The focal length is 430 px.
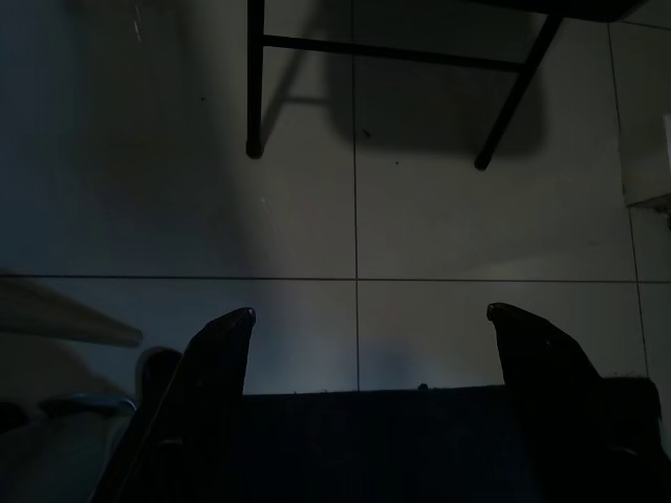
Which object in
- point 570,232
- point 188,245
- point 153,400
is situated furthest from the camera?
point 570,232

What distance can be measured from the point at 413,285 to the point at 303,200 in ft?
0.783

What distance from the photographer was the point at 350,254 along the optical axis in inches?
28.54

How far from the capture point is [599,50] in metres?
0.928

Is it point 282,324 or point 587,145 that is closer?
point 282,324

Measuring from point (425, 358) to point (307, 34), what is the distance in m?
0.609

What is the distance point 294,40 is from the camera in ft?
1.918

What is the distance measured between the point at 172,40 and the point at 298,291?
0.471 metres

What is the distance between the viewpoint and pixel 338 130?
0.756 m

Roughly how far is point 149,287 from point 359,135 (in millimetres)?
431

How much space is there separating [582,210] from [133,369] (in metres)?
0.862

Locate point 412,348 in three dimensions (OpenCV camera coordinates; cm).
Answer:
(12.9, 17.1, 72.0)

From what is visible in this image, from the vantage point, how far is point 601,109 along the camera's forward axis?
2.964ft

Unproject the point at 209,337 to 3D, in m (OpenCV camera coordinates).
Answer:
(-0.027, 0.019, 0.091)

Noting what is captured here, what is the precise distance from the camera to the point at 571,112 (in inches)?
34.89

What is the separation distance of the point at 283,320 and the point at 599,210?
26.52 inches

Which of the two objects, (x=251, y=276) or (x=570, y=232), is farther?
(x=570, y=232)

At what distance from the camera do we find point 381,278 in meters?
0.730

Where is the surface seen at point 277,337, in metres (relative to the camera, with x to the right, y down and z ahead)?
(-0.092, 0.143, 0.674)

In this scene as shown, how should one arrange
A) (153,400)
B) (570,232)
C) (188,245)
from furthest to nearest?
(570,232) → (188,245) → (153,400)

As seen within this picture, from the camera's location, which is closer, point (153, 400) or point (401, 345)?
point (153, 400)

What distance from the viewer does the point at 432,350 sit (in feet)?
2.385

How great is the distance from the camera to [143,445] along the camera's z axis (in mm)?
66
